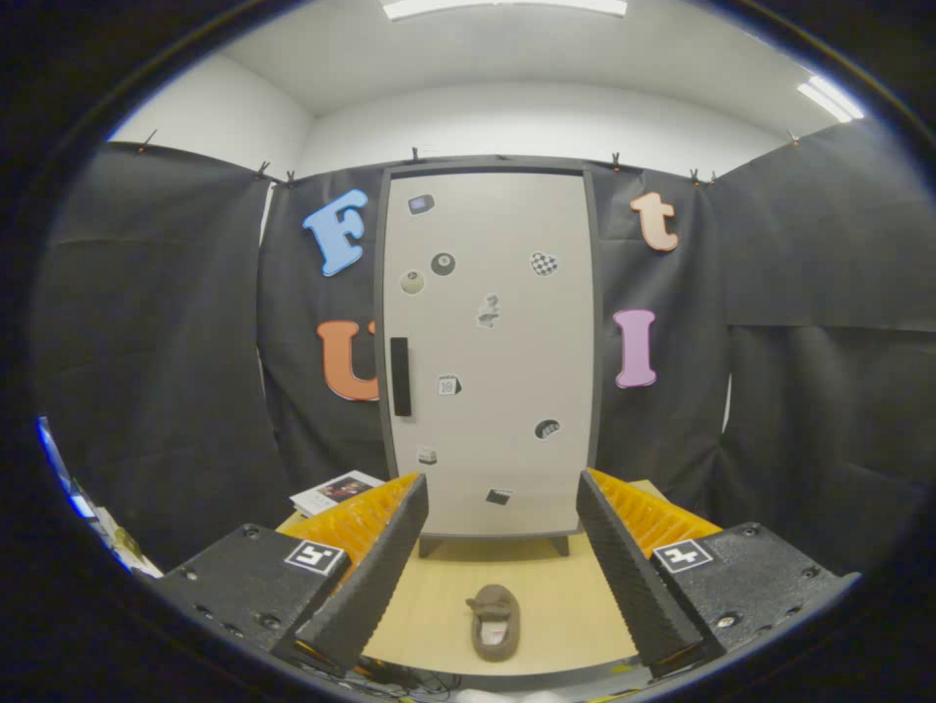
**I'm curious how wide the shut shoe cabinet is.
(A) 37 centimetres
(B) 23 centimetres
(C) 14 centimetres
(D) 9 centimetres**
A

